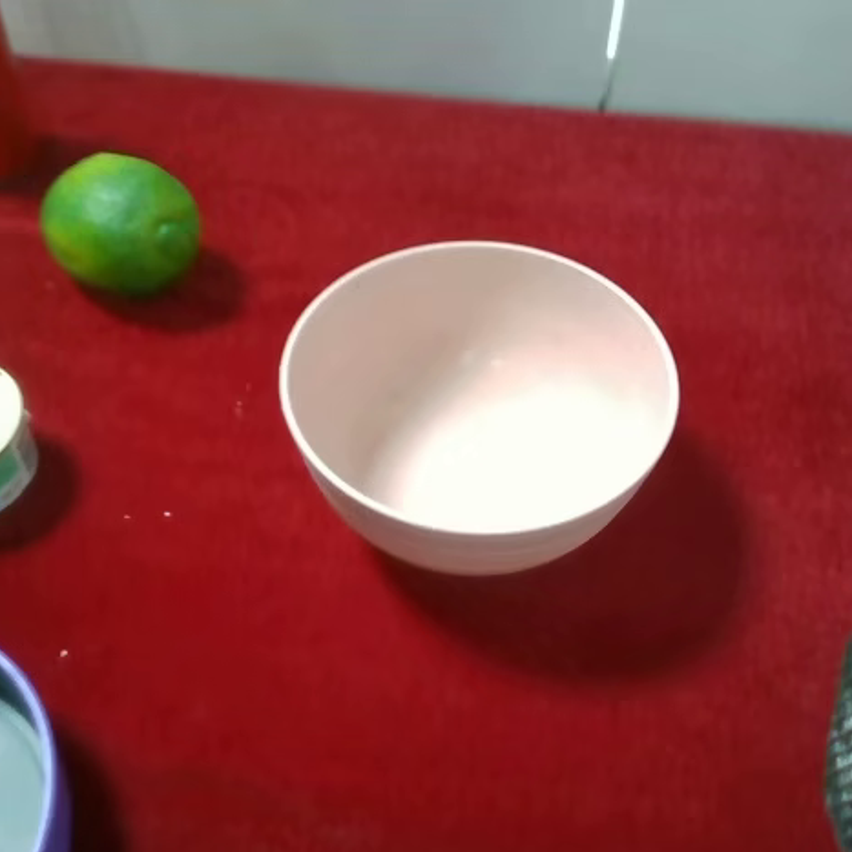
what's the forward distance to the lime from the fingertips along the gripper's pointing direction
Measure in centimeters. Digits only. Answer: 40.5
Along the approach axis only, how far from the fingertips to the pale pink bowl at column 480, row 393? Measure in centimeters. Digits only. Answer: 35.5
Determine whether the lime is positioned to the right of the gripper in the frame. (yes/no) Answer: no
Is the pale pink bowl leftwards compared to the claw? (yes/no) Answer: no
